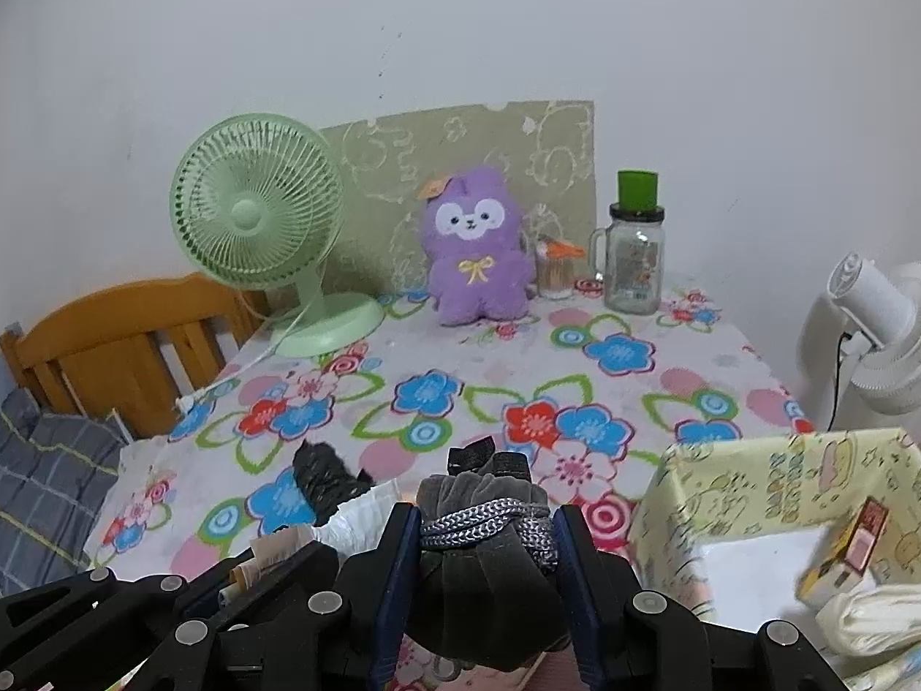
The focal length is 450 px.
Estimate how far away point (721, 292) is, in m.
0.68
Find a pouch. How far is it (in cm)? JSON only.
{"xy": [482, 561], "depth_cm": 10.3}
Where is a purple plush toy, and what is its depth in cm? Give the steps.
Position in the image: (479, 246)
Endpoints: (423, 251), (525, 240)
Apparent span = sqrt((525 - 423)^2 + (251 - 240)^2) = 103 px
Real span ≈ 13.7 cm
Distance from the camera = focal length * real span / apparent span = 450 * 13.7 / 103 = 59.9 cm
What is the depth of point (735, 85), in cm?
47.4
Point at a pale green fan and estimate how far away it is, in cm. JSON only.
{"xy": [256, 224], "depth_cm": 41.3}
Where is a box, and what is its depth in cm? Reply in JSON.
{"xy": [804, 480], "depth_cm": 22.9}
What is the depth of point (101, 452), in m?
0.71
